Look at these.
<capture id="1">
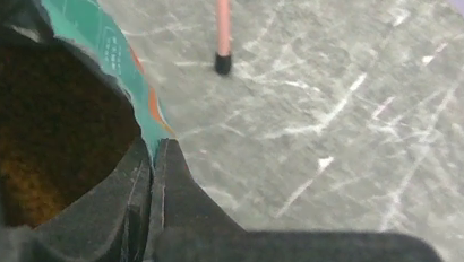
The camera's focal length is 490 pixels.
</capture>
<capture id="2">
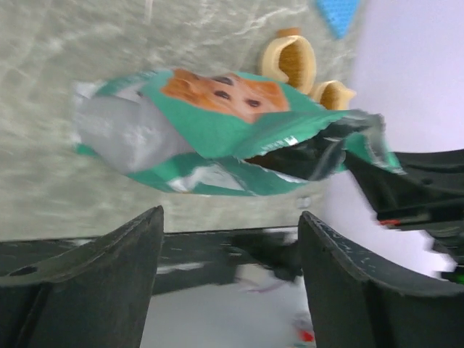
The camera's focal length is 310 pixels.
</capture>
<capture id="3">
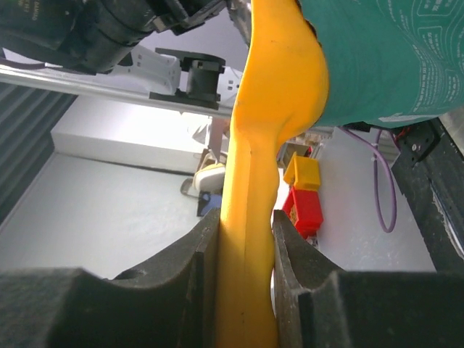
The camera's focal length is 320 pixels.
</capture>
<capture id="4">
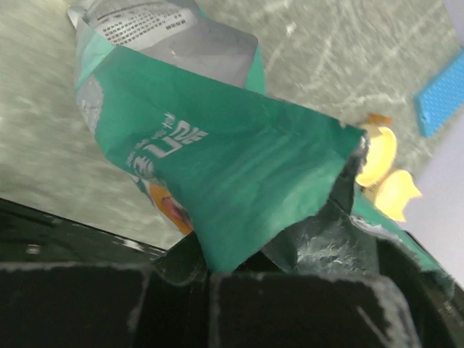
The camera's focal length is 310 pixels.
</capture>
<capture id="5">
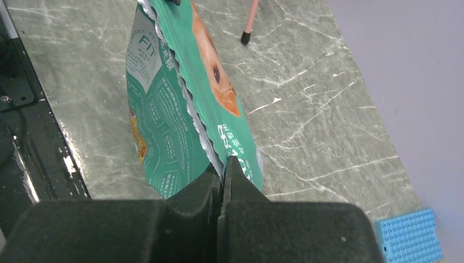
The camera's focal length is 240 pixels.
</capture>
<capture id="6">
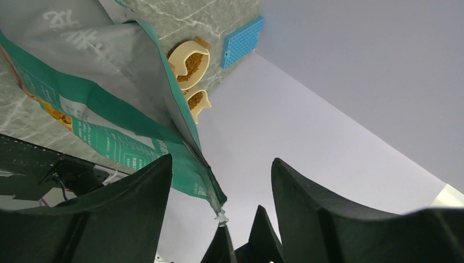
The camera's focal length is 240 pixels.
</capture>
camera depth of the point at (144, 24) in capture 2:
47 centimeters
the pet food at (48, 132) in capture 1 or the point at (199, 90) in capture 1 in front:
The pet food at (48, 132) in capture 1
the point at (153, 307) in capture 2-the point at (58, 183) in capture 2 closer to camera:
The point at (58, 183) in capture 2
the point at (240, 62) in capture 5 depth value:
54 centimeters
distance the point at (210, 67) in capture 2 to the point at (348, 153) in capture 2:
35 centimeters
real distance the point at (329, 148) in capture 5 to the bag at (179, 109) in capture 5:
48 centimeters
